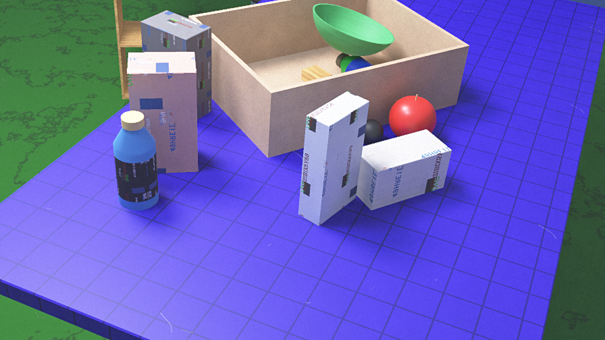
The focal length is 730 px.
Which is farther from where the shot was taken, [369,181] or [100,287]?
[369,181]

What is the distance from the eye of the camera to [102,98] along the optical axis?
2.552 meters

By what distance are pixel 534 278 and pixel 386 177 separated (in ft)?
0.804

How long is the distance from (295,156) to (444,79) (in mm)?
320

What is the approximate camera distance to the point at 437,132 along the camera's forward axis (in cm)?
127.0

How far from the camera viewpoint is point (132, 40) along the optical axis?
97.16 inches

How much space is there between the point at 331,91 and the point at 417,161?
19.2cm

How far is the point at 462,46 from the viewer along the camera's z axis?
1280 millimetres

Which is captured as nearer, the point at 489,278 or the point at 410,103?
the point at 489,278

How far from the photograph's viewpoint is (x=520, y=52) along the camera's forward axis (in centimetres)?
155.0

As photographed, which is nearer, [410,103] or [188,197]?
[188,197]

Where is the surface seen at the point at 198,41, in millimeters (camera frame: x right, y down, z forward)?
(-167, -206, 1168)

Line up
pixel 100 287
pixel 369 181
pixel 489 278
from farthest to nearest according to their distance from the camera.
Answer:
pixel 369 181 → pixel 489 278 → pixel 100 287

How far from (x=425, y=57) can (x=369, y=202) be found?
12.18 inches

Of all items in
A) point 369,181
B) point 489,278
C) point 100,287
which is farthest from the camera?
point 369,181

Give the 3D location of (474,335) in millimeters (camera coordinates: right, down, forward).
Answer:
(211, 203, 896)

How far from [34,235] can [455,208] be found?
1.981 ft

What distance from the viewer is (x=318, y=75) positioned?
1.353m

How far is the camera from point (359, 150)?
104.4cm

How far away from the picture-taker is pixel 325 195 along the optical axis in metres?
1.019

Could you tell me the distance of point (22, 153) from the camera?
2.256 meters

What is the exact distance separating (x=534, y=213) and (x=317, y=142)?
14.57 inches

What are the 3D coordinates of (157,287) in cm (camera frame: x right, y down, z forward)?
(-18.3, 14.9, 92.4)
